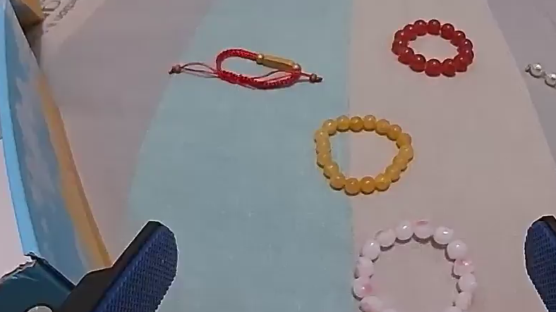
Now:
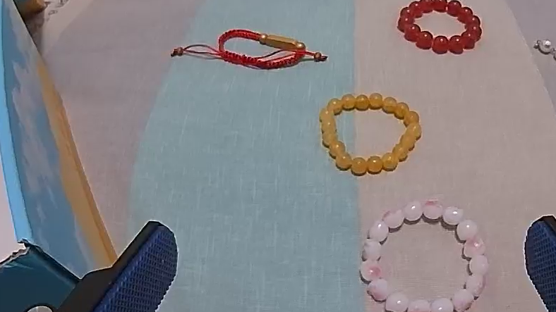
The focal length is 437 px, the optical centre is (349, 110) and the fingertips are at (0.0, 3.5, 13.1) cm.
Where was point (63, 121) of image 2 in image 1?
[62, 135]
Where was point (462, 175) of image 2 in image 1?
[452, 197]
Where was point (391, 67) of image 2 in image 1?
[384, 90]
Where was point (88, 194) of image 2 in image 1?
[87, 209]
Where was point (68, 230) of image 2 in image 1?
[70, 244]
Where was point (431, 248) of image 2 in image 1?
[422, 266]
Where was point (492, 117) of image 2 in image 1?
[482, 140]
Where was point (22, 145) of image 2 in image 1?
[26, 158]
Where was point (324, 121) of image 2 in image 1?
[319, 142]
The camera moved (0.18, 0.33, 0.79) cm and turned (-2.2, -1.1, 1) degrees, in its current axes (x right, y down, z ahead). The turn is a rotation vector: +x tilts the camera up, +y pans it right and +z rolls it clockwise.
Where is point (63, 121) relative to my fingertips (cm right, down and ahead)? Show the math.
Match in image 1: (62, 135)
Lens distortion: too large to triangulate
Estimated depth ≈ 28.1 cm
Right of the camera ≈ -21.8 cm
Down from the camera ≈ 0.9 cm
From the fingertips = (right, down, depth) - fingertips = (-21.8, 0.9, 28.1) - (0.0, 3.5, 13.1) = (-21.8, -2.6, 15.0) cm
Between the fingers? no
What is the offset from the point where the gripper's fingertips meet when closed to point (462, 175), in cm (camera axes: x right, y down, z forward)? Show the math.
Match in image 1: (452, 197)
Lens distortion: small
With the camera's turn undone = (452, 197) rotated by (2.2, 1.1, -1) degrees = (462, 178)
Shift in y = 178 - 175 = 3 px, too small to triangulate
Estimated depth ≈ 27.0 cm
Right of the camera ≈ 7.2 cm
Down from the camera ≈ 4.2 cm
From the fingertips = (right, down, depth) - fingertips = (7.2, 4.2, 27.0) - (0.0, 3.5, 13.1) = (7.2, 0.7, 13.9) cm
Between the fingers? no
